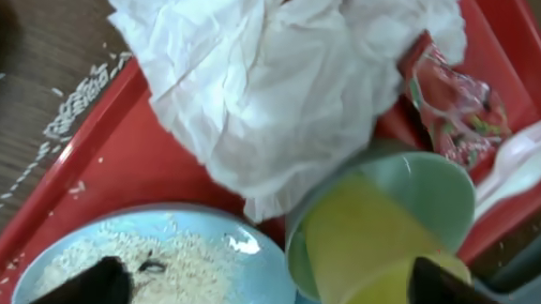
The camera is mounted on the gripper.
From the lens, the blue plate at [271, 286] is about 0.262 m away.
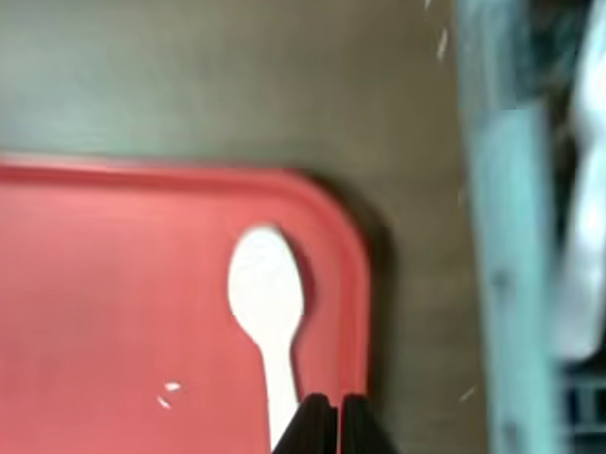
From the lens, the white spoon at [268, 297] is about 0.267 m away.
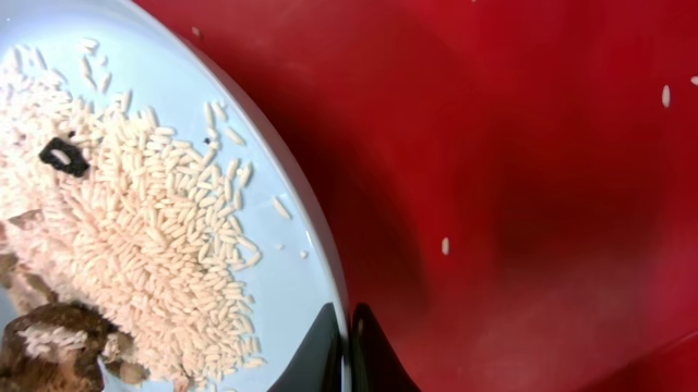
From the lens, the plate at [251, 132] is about 0.108 m away.
